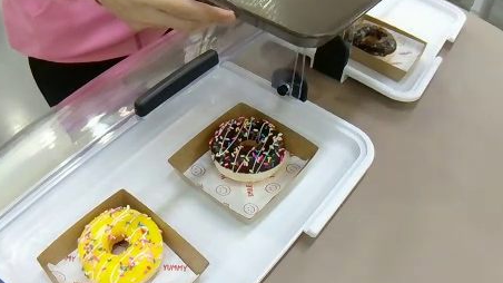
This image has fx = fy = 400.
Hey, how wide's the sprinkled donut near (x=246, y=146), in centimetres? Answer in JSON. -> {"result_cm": 9.0}
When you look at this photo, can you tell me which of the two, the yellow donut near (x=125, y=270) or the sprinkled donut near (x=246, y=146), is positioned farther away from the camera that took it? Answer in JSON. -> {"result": "sprinkled donut"}
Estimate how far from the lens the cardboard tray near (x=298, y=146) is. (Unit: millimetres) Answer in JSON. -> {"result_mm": 514}
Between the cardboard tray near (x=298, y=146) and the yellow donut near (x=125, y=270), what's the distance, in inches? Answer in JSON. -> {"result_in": 10.6}
